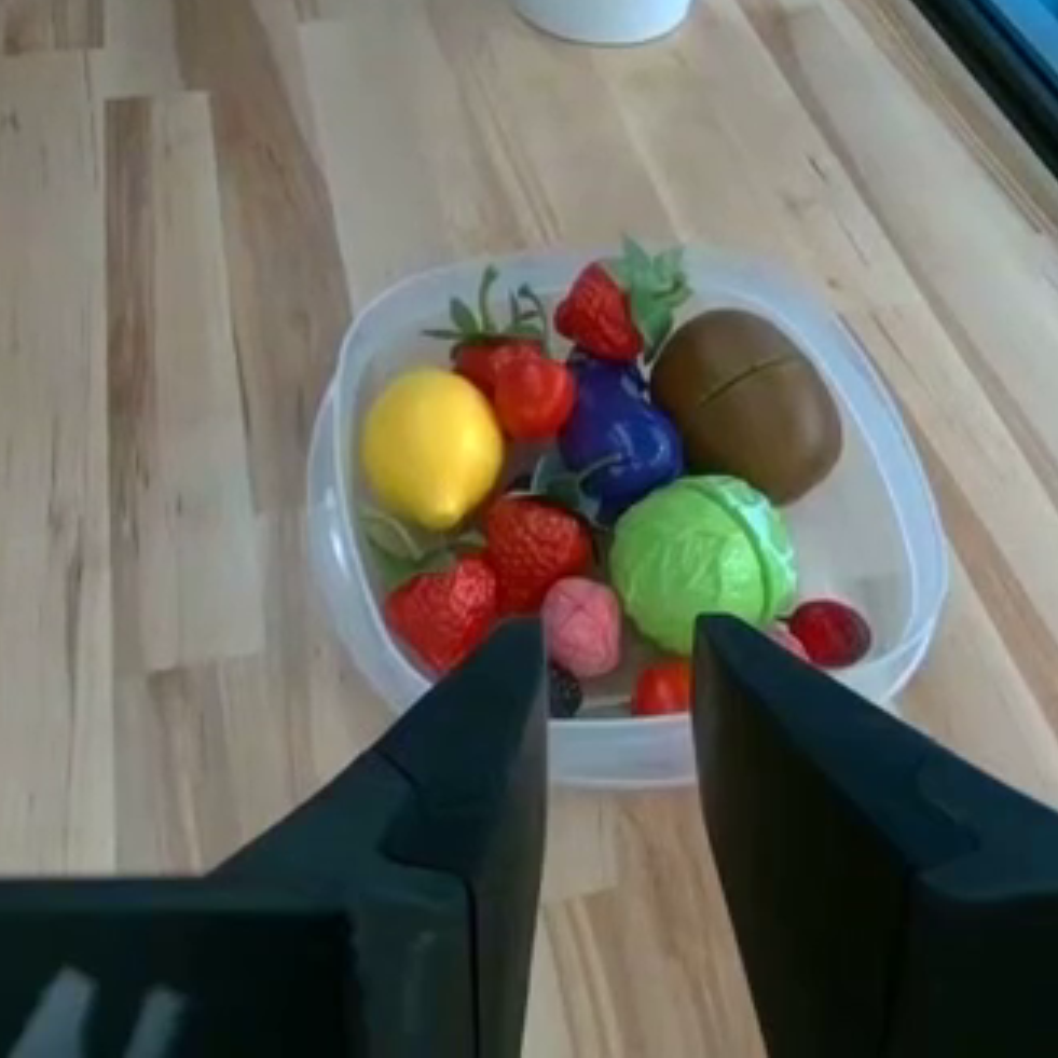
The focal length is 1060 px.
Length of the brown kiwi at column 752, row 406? approximately 2.5 inches
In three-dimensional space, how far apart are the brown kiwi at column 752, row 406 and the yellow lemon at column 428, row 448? approximately 3.8 inches
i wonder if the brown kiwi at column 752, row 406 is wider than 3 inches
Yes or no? no
